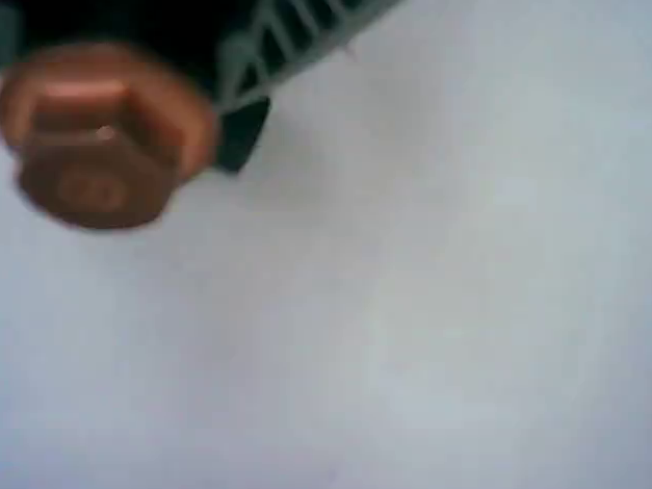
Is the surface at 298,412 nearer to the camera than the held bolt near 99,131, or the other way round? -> That would be the held bolt near 99,131.
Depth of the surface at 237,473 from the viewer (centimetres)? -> 20.5 cm or so.
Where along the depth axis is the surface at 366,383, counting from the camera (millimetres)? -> It's about 209 mm away.
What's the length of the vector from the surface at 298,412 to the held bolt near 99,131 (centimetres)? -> Best guess: 17.3 cm.
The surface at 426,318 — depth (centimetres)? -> Close to 21.4 cm.
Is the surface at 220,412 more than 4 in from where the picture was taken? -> yes
